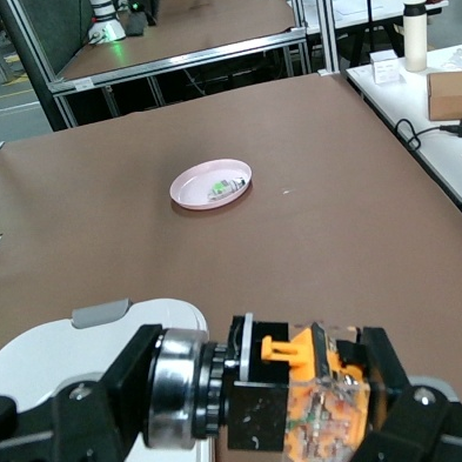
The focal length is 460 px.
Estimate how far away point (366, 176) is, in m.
0.963
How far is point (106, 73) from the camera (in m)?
2.013
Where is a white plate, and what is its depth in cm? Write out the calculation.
Position in the image: (193, 185)
Edges: (170, 195), (250, 175)
Size in pixels = sqrt((250 - 170)^2 + (195 - 175)^2) = 82 px
True size: about 18.1 cm
Depth = focal length * true size / size in pixels = 460 * 18.1 / 82 = 101.5 cm
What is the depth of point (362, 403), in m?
0.128
